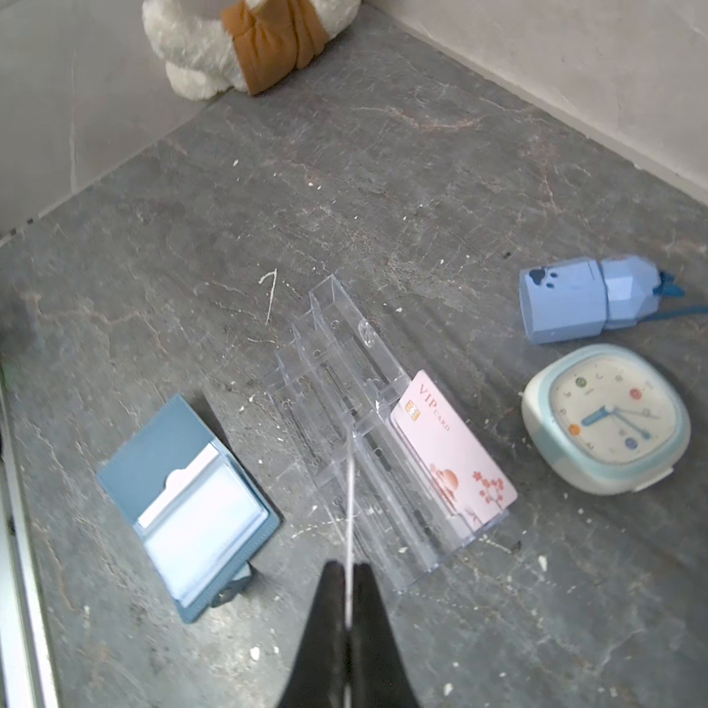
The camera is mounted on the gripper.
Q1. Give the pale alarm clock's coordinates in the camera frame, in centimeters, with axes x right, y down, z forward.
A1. (19.3, 4.5, 29.6)

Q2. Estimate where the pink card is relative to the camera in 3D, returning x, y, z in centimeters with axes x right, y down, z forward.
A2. (7.3, 7.2, 23.3)

